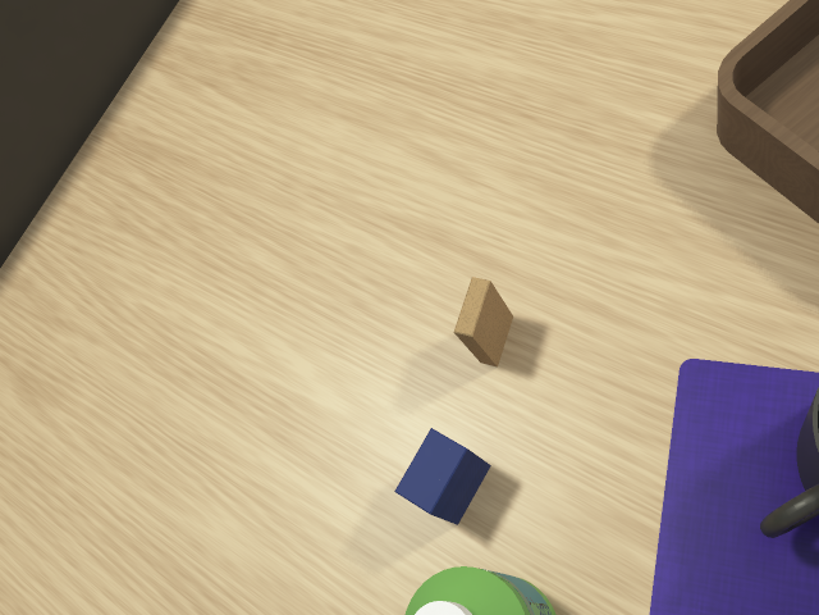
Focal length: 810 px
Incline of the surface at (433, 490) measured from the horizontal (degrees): 1 degree
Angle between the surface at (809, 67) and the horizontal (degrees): 0 degrees
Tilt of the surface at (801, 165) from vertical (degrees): 1 degree
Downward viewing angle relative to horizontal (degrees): 62 degrees
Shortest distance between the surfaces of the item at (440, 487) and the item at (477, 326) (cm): 5.7 cm
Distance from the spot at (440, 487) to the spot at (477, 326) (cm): 9.7 cm
